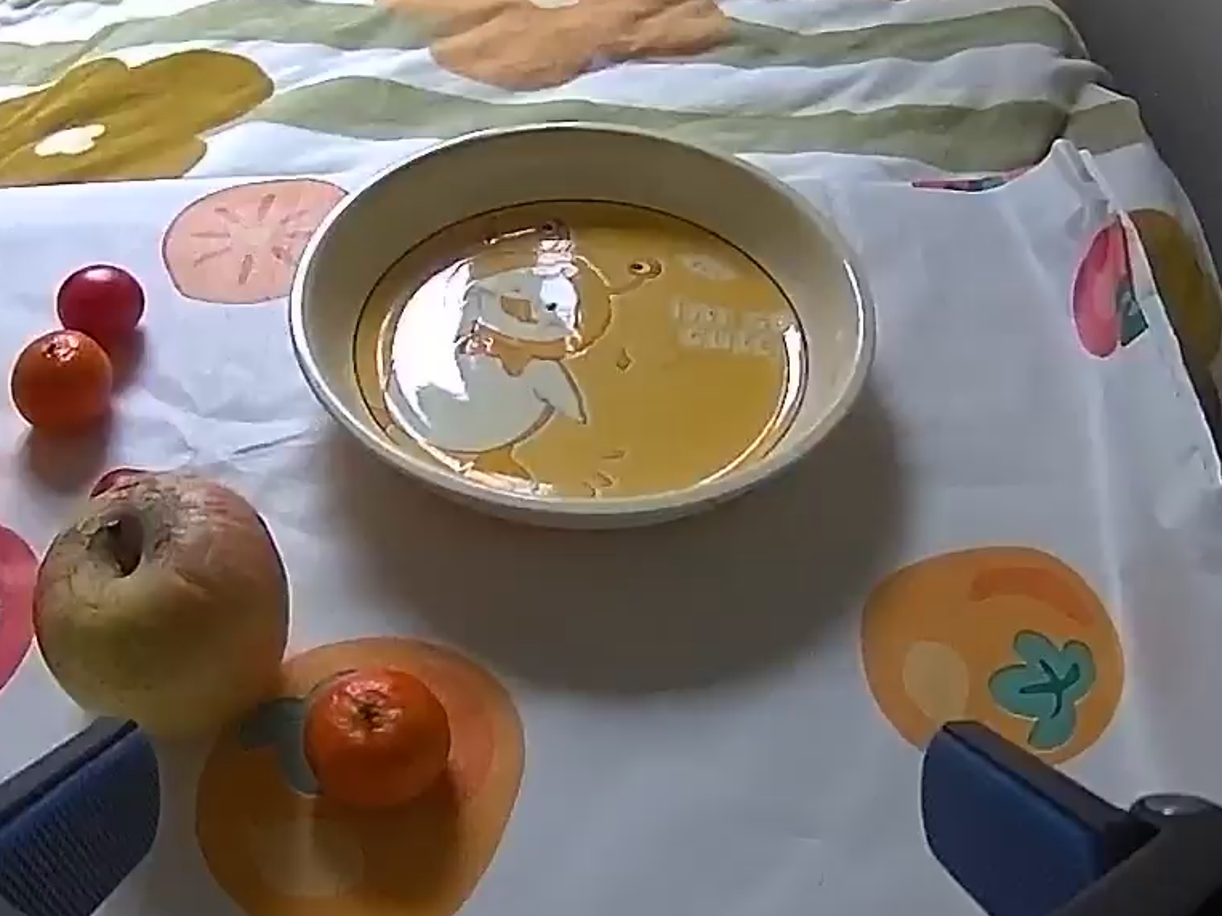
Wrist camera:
- Would sliding the wrinkled apple a little rightward in the image bring it nearer to the mandarin at column 375, row 734?
[a] yes
[b] no
- [a]
- Which way does the mandarin at column 375, row 734 slide in the picture if it's pulled toward the wrinkled apple, right or left?
[a] right
[b] left
- [b]
- Where would you grab the empty yellow duck plate at column 340, row 378, its left or right side, to pull it out toward the nearest side edge of the image?
[a] left
[b] right
- [a]
